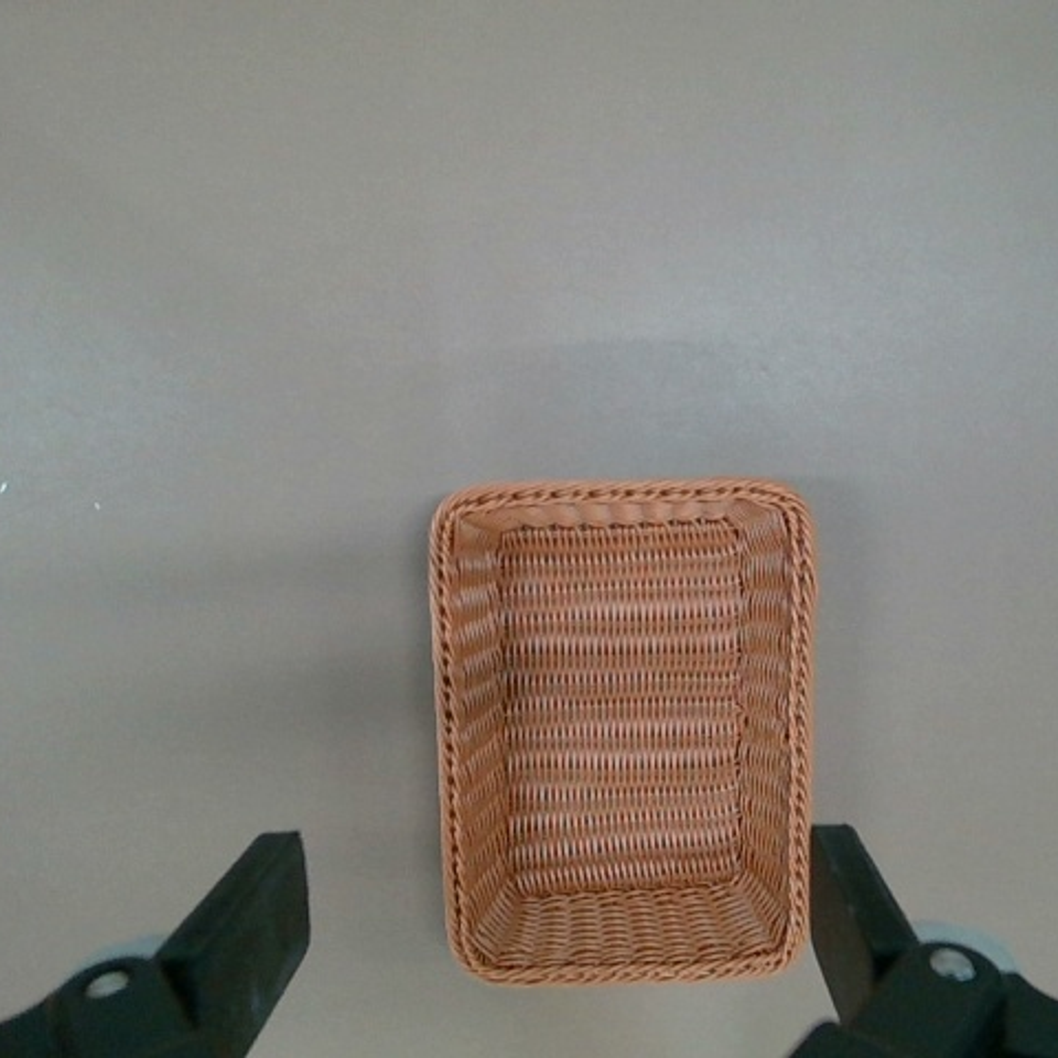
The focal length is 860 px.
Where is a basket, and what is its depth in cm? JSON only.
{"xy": [622, 622], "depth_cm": 59.9}
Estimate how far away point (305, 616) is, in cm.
60.0
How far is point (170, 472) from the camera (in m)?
0.59
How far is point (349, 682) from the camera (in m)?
0.61
